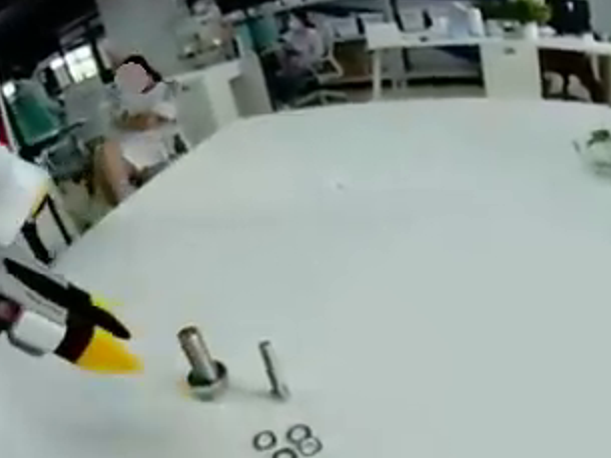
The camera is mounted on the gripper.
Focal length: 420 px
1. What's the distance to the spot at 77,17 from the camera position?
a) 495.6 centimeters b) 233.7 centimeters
a
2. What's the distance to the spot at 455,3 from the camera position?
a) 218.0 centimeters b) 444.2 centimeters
b
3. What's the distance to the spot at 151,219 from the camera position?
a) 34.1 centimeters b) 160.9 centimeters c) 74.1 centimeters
c
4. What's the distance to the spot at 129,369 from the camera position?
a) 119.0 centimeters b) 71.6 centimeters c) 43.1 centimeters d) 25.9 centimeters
d
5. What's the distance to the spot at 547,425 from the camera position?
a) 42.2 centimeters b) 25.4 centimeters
b
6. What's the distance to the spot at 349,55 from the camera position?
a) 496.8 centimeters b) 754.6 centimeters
a
